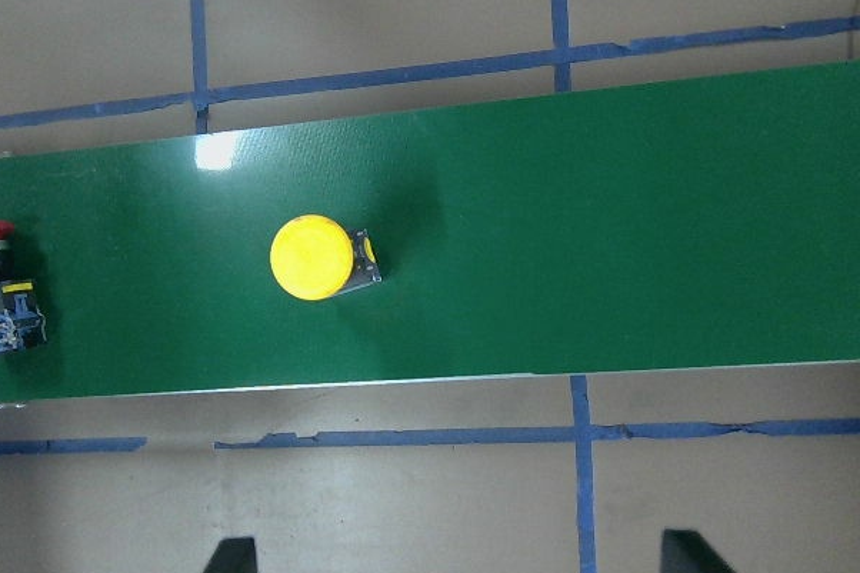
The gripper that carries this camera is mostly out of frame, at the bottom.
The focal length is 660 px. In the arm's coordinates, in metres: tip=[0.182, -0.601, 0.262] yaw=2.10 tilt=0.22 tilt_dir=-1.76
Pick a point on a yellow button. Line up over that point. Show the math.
Yellow button: at (312, 262)
Where the gripper would land: (496, 408)
Error right in the image ~ -0.077 m
Error up in the image ~ 0.084 m
Image right, in the arm's axes = (cos(yaw), sin(yaw)) = (cos(2.10), sin(2.10)) = (-0.505, 0.863)
Image up, in the arm's axes = (-sin(yaw), cos(yaw)) = (-0.863, -0.505)
Move = error right * image right + error up * image up = -0.077 * (-0.505, 0.863) + 0.084 * (-0.863, -0.505) = (-0.034, -0.109) m
Goal = tip + move = (0.182, -0.601) + (-0.034, -0.109) = (0.148, -0.710) m
Length of the move = sqrt((-0.034)**2 + (-0.109)**2) = 0.114 m
Lined up to begin with (within 0.02 m)? 0.114 >= 0.02, so no
